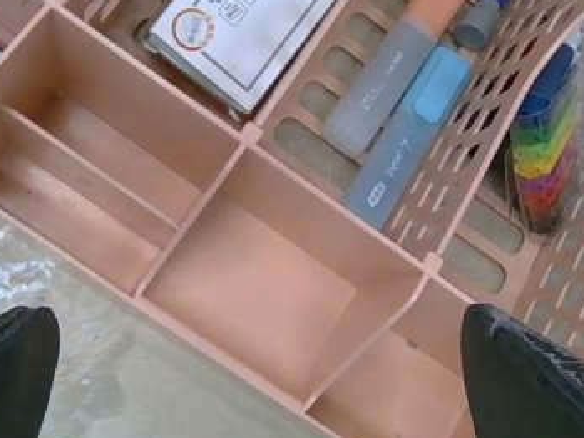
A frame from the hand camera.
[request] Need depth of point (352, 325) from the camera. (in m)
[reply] 0.292
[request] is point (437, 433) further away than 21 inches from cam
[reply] No
